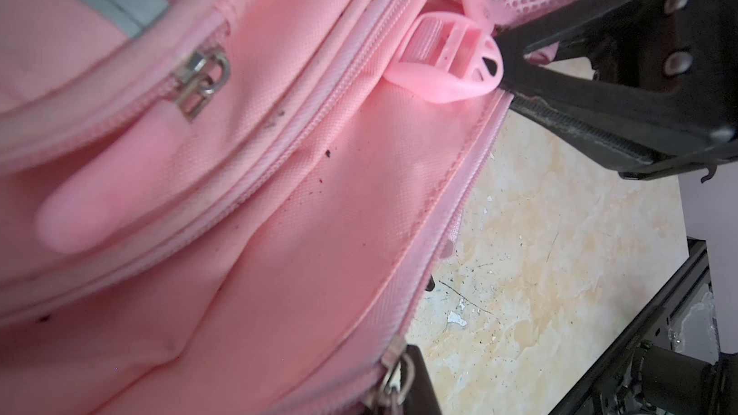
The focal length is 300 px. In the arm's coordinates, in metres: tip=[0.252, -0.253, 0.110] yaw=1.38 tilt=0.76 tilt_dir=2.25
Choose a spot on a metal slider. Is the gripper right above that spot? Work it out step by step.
Metal slider: at (392, 374)
Going straight down, the gripper lands at: (300, 300)
Offset right in the image ≈ -0.010 m (measured parallel to the ground, though from here the point appears right of the landing spot)
Offset up in the image ≈ 0.008 m (measured parallel to the ground, though from here the point appears below the landing spot)
Image right, in the arm's axes = (cos(yaw), sin(yaw)) = (cos(1.38), sin(1.38)) = (0.190, 0.982)
Image up, in the arm's axes = (-sin(yaw), cos(yaw)) = (-0.982, 0.190)
Move = offset right * image right + offset up * image up = -0.010 * (0.190, 0.982) + 0.008 * (-0.982, 0.190) = (-0.010, -0.008) m
New position = tip + move = (0.252, -0.253) + (-0.010, -0.008) = (0.242, -0.261) m
Distance to move = sqrt((-0.010)^2 + (-0.008)^2) = 0.013 m
Lined up (within 0.02 m)? 0.013 < 0.02, so yes
